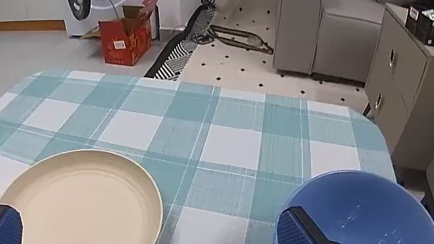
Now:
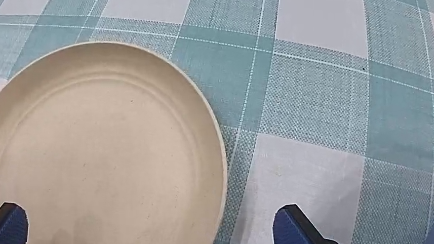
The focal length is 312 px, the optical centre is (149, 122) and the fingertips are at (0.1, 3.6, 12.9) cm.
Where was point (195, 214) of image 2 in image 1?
out of view
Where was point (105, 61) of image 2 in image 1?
[100, 161]
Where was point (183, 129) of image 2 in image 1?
[141, 203]
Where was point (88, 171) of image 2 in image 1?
[80, 221]
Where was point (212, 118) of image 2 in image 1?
[159, 197]
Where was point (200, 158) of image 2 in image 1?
[149, 217]
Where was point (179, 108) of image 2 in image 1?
[140, 192]
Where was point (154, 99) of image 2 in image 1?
[126, 187]
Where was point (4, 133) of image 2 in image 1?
[27, 193]
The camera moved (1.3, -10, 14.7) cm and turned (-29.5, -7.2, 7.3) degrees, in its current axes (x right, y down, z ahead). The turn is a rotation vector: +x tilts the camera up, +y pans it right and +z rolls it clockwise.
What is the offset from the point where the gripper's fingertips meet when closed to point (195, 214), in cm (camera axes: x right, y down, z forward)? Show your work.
Same point in image 1: out of view, so can't triangulate
Depth by eye ≈ 17.8 cm
Right of the camera ≈ 2.7 cm
Down from the camera ≈ 5.4 cm
From the fingertips = (right, down, depth) - fingertips = (2.7, 5.4, 17.8) - (0.1, 3.6, 12.9) = (2.6, 1.8, 4.9) cm
Between the fingers? no
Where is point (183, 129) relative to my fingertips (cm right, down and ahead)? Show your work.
Same point in image 1: (141, 203)
Lens distortion: small
Without the rotation = (141, 203) rotated by (29.5, 7.2, -7.3) degrees = (181, 37)
Parallax in y = 37 - 129 = -92 px
Pixels from centre = 37 - 122 = -85 px
Depth = (focal length · move down - pixels from centre · move ahead) / parallax = (312 · (-10) - (-85) · 14.7) / (-92) = (-3120 - (-1249.5)) / (-92) = -1870.5 / (-92) = 20.3 cm
Right of the camera = (x - centre x) · depth / focal length = (183 - 149) · 20.3 / 312 = 2.2 cm
Down from the camera = (y - centre y) · depth / focal length = (129 - 122) · 20.3 / 312 = 0.5 cm
From the fingertips = (right, down, depth) - fingertips = (2.2, 0.5, 20.3) - (0.1, 3.6, 12.9) = (2.1, -3.1, 7.4) cm
Between the fingers? no
